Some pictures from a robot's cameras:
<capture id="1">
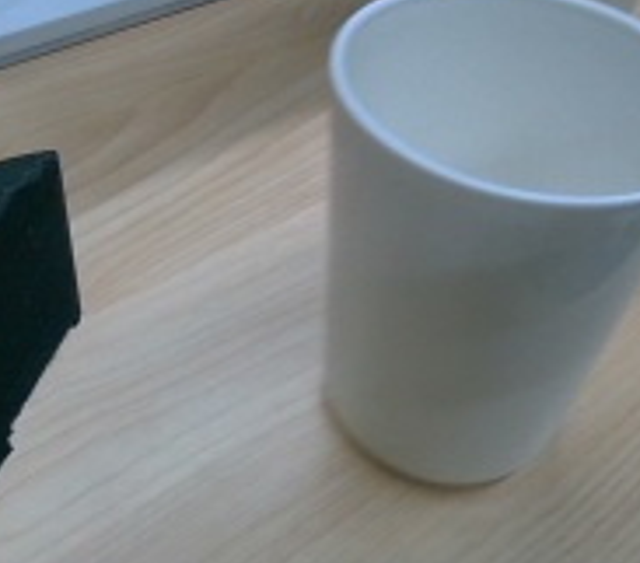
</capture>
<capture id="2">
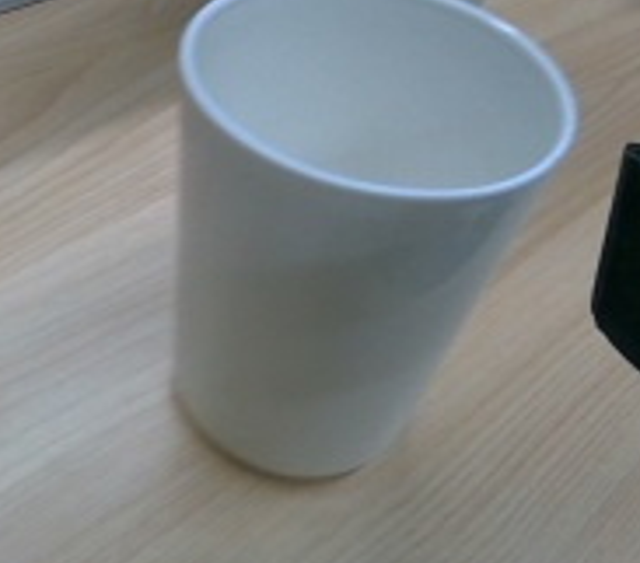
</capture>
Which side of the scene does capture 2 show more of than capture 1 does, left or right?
right

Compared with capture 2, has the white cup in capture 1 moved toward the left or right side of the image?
right

